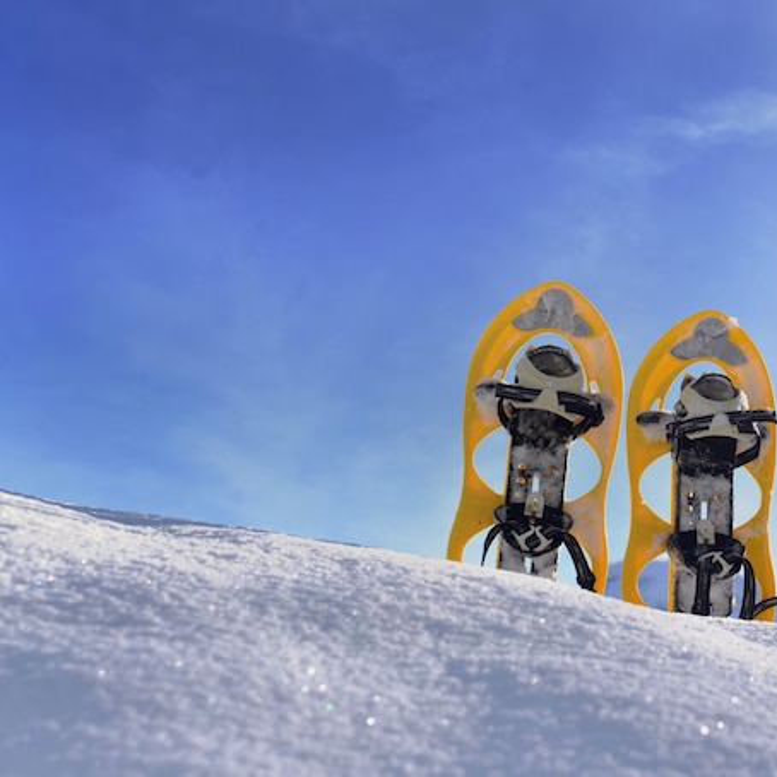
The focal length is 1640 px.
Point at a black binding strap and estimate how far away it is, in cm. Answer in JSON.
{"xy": [557, 541], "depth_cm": 235.0}
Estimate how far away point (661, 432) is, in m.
2.464
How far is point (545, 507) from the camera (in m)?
2.360
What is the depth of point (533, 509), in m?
2.353
